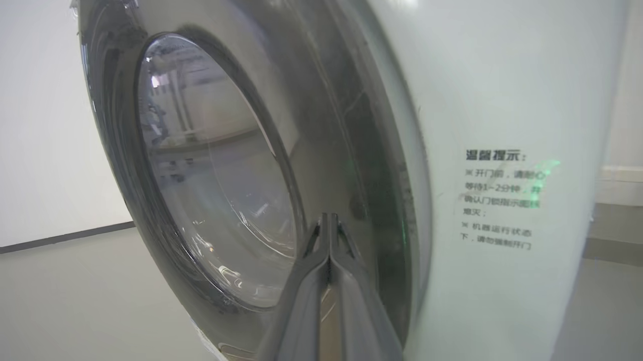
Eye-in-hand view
Query: Measure how far the surface at 137,344 and the surface at 111,325 are from each other. Roughly is fine. Reply in plain English.
Result: 143 mm
Query: What depth would a depth sensor at the camera report for the surface at 131,309? Roughly is fine. Reply in plain English.
Result: Roughly 711 mm from the viewpoint.
Query: Between the surface at 91,329 and the surface at 594,317, how far is it? Roughly is fine. Reply in plain English.
Result: roughly 1250 mm
Query: From where the camera is, is the surface at 594,317 the more distant one compared to the surface at 137,344?
Result: no
Query: What's the spatial distance between the surface at 131,309 and the surface at 172,338? Roughly is fine. Reply in plain English.
Result: They're about 217 mm apart.
Query: Estimate the distance from the camera to the surface at 172,338. Roughly is fine. Reply in plain English.
Result: Around 605 mm.
Query: i need the depth for the surface at 111,325
Roughly is fine. Reply in plain English.
Result: 673 mm, roughly.
